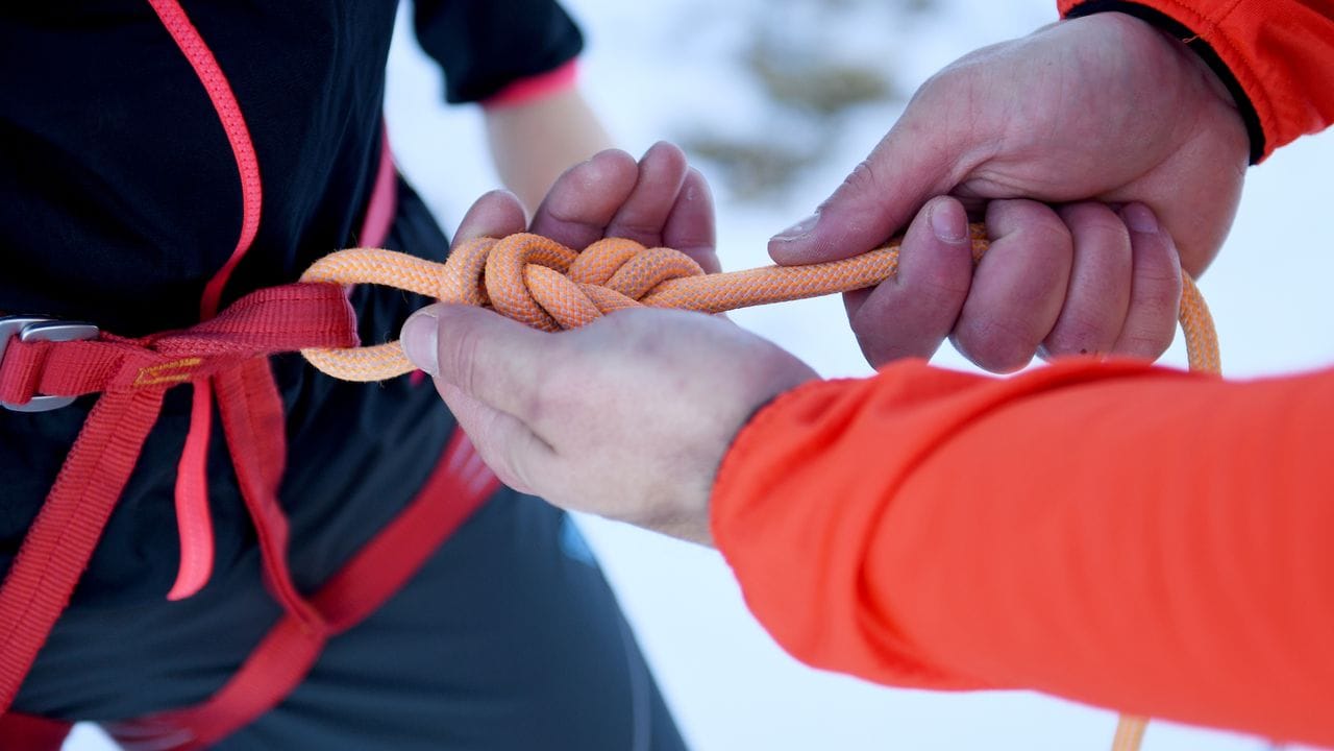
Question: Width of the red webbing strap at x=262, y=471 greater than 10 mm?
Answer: Yep

